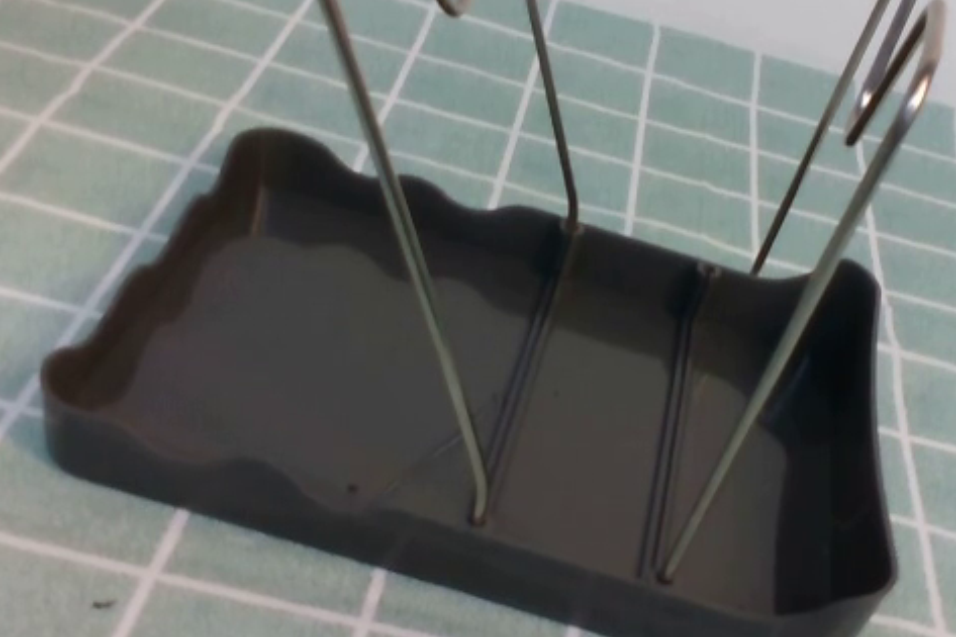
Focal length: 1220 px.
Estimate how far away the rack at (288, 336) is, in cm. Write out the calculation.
Real size: about 24.5 cm
Edge pixels: (179, 224), (876, 286)
Size in the image = sqrt((876 - 179)^2 + (286 - 224)^2) = 700 px
Depth = focal length * real size / size in the image = 1220 * 24.5 / 700 = 42.7 cm
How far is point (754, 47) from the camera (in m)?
0.675
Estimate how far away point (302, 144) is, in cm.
45.2
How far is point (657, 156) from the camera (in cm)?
55.9
